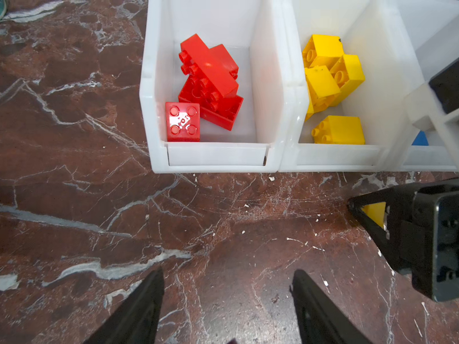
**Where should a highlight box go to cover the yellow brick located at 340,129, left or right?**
Right.

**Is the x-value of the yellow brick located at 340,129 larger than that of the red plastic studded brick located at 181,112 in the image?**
Yes.

